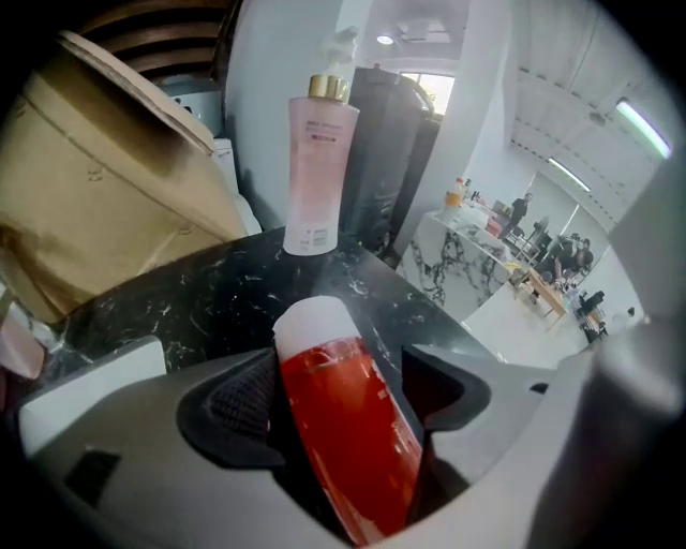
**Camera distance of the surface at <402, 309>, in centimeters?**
18.6 centimetres

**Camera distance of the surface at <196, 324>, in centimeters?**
12.7 centimetres

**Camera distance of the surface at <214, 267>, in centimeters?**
18.0 centimetres

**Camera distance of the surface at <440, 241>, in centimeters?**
66.6 centimetres

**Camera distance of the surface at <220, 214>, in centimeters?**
22.5 centimetres

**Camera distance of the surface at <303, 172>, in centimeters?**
15.1 centimetres

